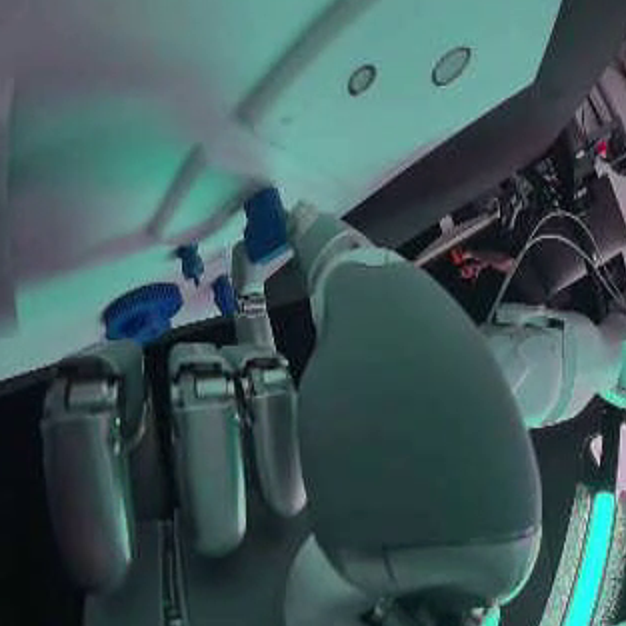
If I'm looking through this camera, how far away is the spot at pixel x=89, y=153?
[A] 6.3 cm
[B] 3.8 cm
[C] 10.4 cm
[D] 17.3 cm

A

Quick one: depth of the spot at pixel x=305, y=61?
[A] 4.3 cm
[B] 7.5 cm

B

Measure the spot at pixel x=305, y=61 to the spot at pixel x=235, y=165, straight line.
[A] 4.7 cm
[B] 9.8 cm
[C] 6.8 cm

A

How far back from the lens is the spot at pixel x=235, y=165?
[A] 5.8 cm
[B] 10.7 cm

B

